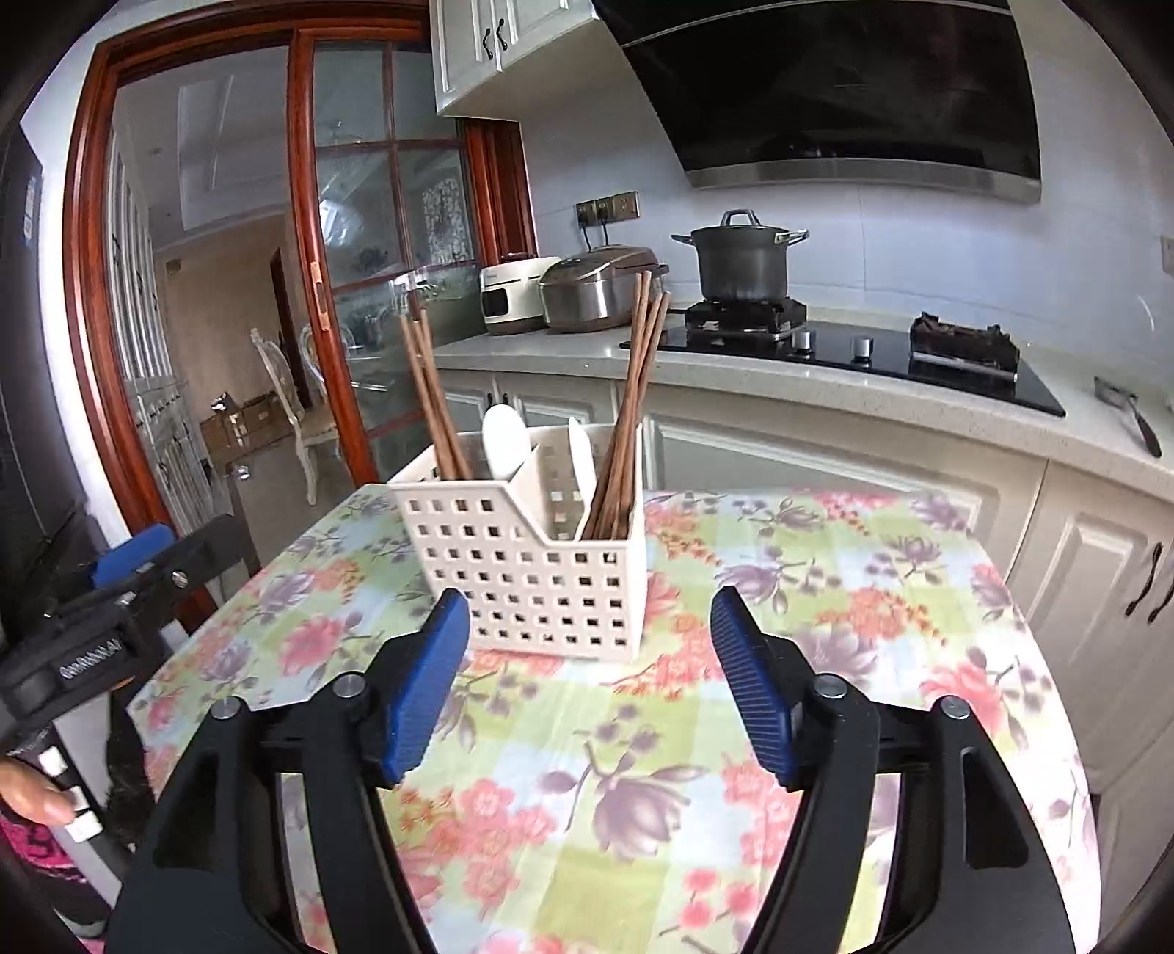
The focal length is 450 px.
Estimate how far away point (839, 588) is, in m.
0.331
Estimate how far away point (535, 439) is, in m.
0.317
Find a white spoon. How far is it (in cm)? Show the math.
Pixel: (503, 428)
Endpoints: (483, 446), (529, 436)
Size in pixels = √((529 − 483)² + (446 − 436)²) = 47 px
Actual size ≈ 3.2 cm
Distance from the camera = focal length × actual size ÷ size in pixels = 450 × 3.2 ÷ 47 = 30.6 cm
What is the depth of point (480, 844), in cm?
18.6
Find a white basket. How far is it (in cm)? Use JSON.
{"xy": [540, 591], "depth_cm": 28.0}
